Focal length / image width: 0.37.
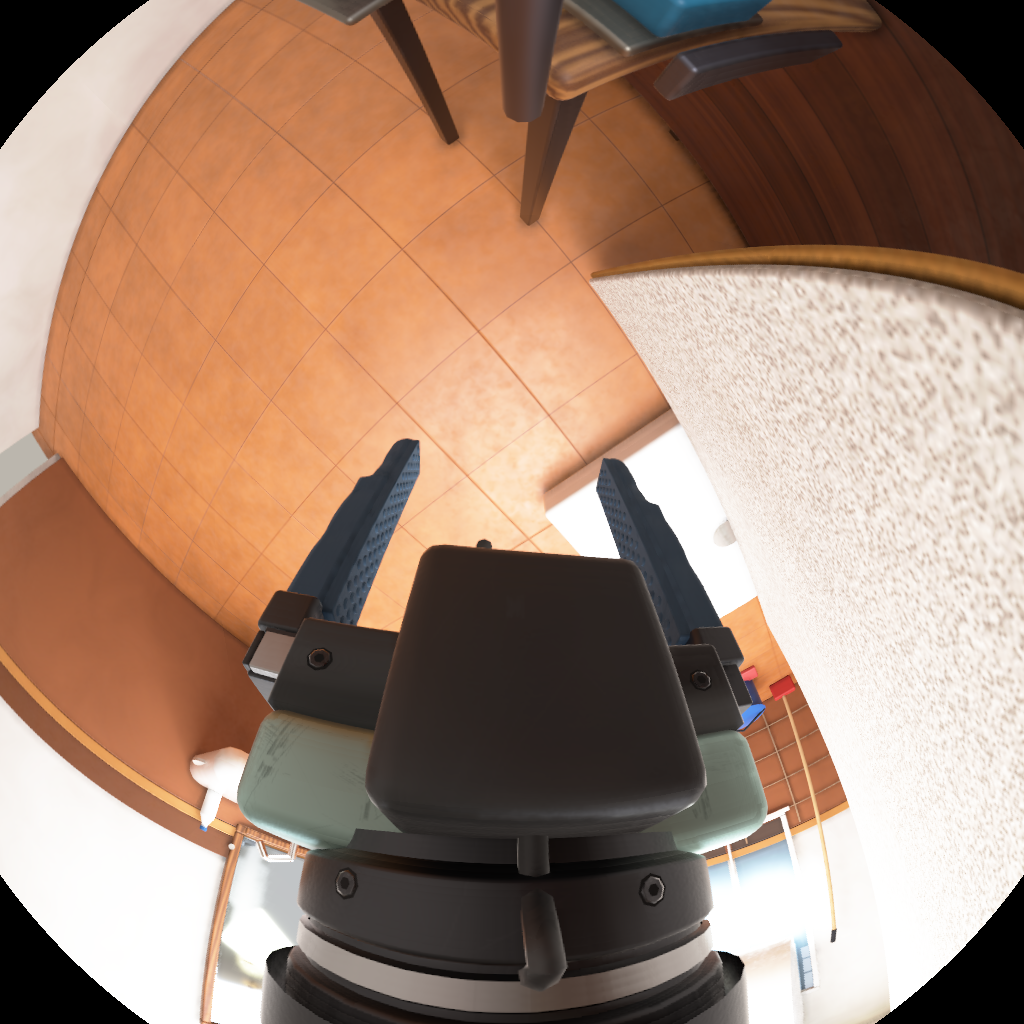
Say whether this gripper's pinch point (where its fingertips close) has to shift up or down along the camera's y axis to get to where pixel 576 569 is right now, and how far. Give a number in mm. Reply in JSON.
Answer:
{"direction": "down", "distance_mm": 29}

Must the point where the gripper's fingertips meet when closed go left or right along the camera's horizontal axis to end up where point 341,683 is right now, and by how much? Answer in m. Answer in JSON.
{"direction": "left", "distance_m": 0.026}

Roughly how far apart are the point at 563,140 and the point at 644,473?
0.910 metres

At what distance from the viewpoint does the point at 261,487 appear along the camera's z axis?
1249 mm

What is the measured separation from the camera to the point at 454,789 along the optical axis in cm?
2.4

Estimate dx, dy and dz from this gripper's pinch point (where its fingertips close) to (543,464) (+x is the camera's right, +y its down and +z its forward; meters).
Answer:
(0.102, -0.132, 1.040)

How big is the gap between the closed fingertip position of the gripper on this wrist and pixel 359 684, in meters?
0.127

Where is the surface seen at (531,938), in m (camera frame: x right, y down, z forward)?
(0.002, 0.035, 0.016)

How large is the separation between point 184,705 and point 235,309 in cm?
194.0

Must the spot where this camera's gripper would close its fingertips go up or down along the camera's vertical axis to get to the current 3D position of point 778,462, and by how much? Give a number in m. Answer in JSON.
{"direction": "up", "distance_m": 0.044}

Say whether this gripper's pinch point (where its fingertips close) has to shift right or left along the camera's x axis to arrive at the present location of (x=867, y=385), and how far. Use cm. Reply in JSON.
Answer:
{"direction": "right", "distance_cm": 23.0}

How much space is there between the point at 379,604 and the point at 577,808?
1.704 m

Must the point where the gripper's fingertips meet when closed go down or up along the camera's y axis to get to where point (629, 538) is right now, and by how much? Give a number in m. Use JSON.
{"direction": "down", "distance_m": 0.030}

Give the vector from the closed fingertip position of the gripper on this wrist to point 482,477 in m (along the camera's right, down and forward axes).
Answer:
(-0.096, -0.092, 1.066)

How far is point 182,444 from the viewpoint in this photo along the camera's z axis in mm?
1131

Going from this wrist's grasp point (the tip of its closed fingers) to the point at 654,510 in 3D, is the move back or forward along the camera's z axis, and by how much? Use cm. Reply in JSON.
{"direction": "back", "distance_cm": 3.9}

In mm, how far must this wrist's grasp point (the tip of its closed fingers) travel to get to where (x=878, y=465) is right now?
276

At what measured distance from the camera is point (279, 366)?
100.4 centimetres

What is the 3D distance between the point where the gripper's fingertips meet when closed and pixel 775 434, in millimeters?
384

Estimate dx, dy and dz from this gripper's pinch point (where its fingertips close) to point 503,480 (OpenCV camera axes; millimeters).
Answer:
(-27, -82, 1072)
